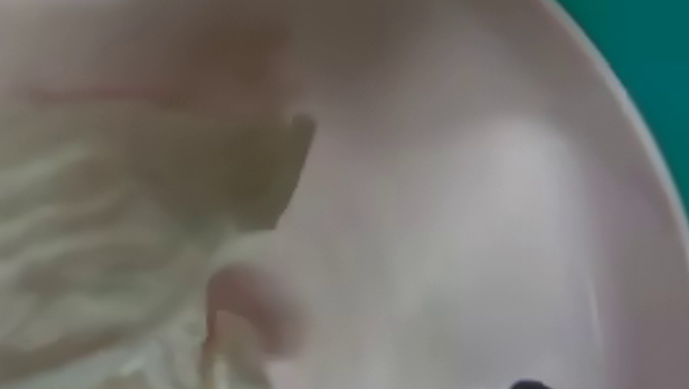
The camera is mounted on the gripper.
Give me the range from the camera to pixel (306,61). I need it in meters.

0.139m.

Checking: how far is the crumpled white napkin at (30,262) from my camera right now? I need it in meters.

0.143m.

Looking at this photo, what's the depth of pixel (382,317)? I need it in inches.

6.0in.

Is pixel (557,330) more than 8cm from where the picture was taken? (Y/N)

Y.

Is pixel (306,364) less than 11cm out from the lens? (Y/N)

N.

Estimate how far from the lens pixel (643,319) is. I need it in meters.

0.146m.

